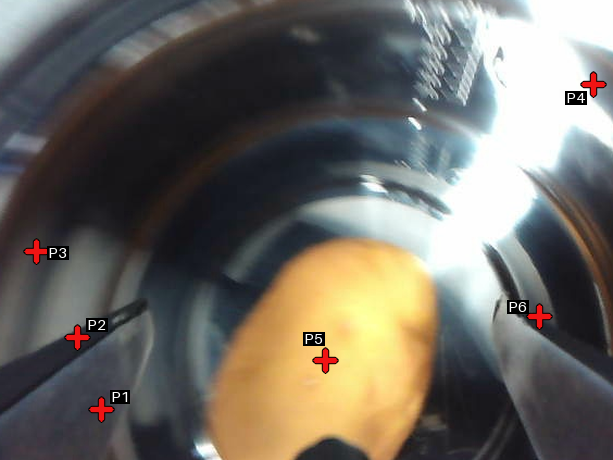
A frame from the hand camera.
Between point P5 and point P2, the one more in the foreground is point P2.
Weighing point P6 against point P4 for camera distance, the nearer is point P4.
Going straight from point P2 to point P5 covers 5.9 cm.
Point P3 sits 13.9 cm from the camera.
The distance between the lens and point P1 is 10.7 cm.
